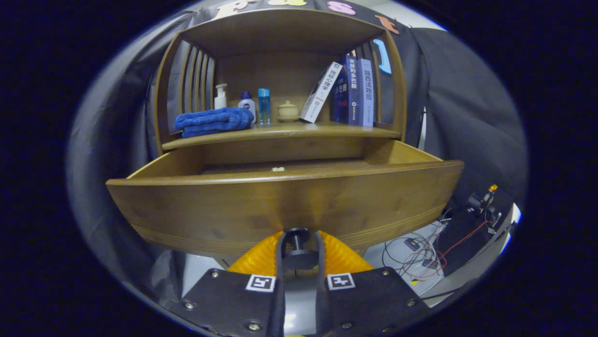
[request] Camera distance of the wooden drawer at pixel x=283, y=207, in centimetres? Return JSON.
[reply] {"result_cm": 12.2}
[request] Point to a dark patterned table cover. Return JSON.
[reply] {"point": null}
